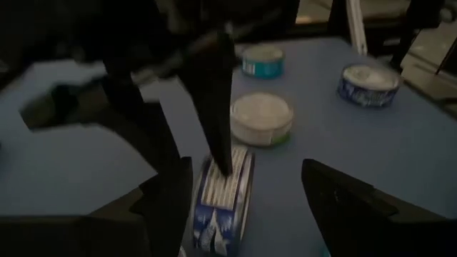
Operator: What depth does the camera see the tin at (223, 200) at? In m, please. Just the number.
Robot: 0.158
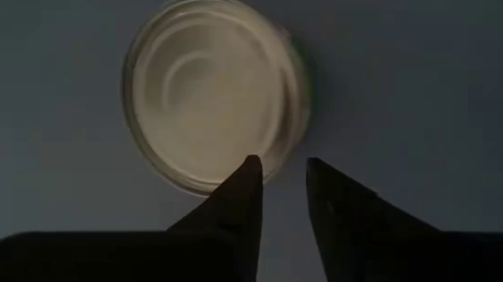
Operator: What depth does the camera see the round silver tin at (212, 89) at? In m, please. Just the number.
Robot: 0.133
